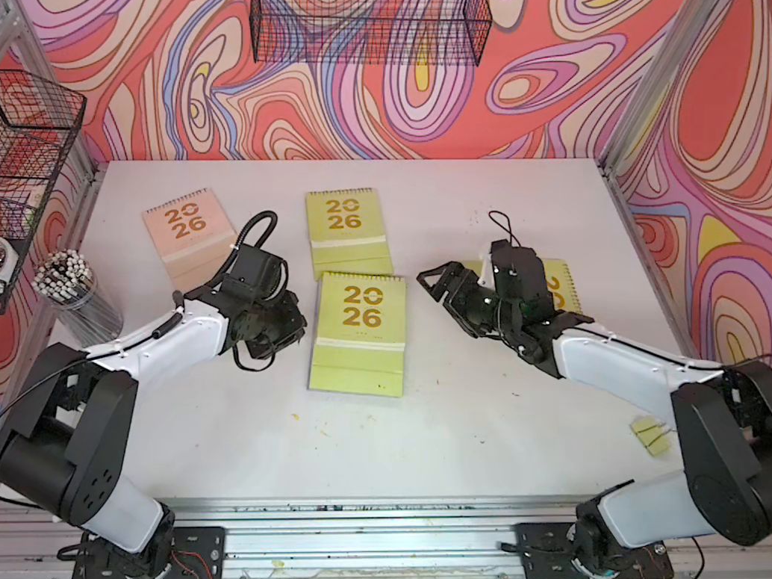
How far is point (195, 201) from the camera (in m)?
1.147
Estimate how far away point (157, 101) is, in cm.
113.9
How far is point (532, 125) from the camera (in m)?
1.192
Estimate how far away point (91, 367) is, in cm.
48.9
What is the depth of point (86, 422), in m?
0.450
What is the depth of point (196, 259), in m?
1.061
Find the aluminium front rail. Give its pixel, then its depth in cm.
(448, 575), 74.0 cm
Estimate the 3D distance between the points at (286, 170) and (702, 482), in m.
0.961
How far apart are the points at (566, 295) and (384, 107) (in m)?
0.515
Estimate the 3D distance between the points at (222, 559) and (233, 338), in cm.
32.5
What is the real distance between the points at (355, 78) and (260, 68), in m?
0.191
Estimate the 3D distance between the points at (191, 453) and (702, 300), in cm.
91.2
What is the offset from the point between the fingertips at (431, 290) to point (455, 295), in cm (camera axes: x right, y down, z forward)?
1.5, -0.8, -10.9
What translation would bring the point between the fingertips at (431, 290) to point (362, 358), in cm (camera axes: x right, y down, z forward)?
-11.5, 11.3, -0.2
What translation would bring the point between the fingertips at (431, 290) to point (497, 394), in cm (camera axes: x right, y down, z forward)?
10.7, 16.9, -1.2
